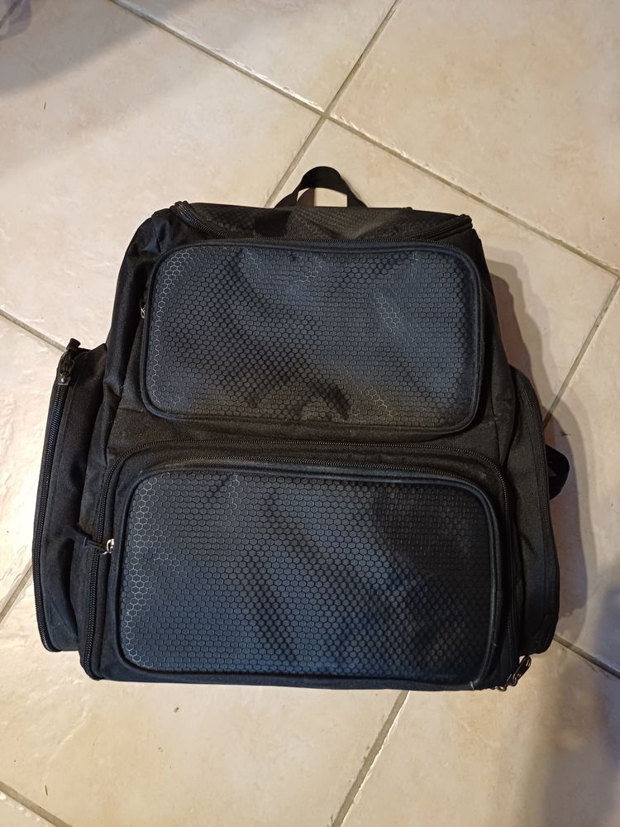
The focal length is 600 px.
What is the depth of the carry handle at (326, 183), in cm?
55.2
